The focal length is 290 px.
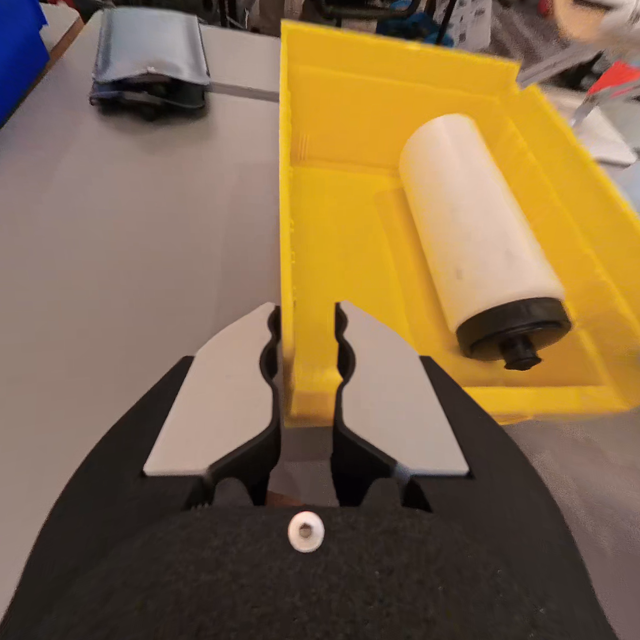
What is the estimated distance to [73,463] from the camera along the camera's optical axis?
0.525 ft

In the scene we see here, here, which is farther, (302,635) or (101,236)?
(101,236)

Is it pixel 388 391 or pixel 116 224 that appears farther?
pixel 116 224

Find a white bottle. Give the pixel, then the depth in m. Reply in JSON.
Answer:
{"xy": [468, 219], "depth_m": 0.219}

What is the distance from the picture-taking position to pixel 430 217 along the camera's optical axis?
0.246 metres

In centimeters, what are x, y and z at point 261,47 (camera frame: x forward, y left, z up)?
(43.4, 8.6, 39.3)

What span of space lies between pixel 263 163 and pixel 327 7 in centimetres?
136.1

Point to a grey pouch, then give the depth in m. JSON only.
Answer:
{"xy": [150, 60], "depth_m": 0.308}

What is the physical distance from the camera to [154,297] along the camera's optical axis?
0.712 ft

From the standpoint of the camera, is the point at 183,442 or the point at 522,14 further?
the point at 522,14

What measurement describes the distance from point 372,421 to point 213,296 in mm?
186

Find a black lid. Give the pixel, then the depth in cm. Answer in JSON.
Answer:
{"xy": [510, 326], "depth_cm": 18.3}

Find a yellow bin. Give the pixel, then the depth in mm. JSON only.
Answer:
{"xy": [339, 90], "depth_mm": 271}

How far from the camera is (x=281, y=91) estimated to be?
189 mm

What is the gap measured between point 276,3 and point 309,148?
1.984 m

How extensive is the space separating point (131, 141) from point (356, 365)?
346 millimetres

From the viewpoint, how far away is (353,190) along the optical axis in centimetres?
31.2

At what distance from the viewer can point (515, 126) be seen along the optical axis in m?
0.266

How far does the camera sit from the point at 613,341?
185 millimetres

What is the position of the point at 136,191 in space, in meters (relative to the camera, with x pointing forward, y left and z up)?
(0.264, 0.167, 0.116)

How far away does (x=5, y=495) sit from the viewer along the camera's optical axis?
0.486ft
